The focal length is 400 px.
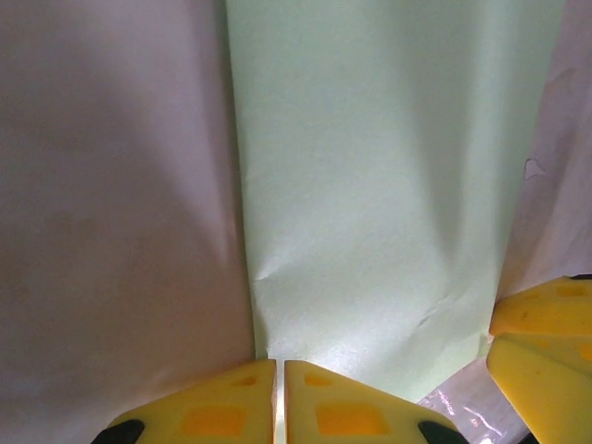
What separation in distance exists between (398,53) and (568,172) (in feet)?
0.354

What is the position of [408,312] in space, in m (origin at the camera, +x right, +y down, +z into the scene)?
(0.034, 0.027, 0.122)

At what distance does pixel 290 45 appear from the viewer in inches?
2.61

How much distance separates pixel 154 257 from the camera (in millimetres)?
66

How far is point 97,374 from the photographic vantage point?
68mm

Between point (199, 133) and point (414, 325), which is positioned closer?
point (199, 133)

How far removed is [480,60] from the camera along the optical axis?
0.097 meters

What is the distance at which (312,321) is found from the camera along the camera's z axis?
0.317ft

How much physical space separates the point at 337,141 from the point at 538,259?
0.426ft

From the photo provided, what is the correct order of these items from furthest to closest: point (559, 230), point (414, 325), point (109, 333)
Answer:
point (559, 230)
point (414, 325)
point (109, 333)

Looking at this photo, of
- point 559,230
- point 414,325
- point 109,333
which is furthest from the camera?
point 559,230

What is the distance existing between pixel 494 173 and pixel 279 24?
8.5 cm

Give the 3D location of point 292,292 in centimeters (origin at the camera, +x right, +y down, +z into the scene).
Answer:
(-0.1, 1.5, 8.9)

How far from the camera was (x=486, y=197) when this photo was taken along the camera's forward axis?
0.123 metres

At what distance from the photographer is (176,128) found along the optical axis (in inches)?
2.37

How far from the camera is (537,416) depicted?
12.4 centimetres

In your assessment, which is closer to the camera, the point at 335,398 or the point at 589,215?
the point at 335,398

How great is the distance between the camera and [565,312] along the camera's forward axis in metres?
0.151

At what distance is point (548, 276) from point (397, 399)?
14.7cm

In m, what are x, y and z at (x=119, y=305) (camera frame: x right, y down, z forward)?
(-0.030, 0.014, 0.066)

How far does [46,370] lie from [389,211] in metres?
0.078

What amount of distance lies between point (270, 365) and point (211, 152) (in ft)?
0.153
